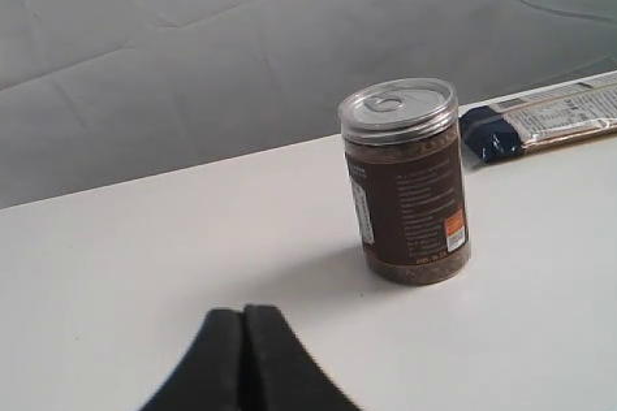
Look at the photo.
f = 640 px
the brown can distance from fingertips = 28 centimetres
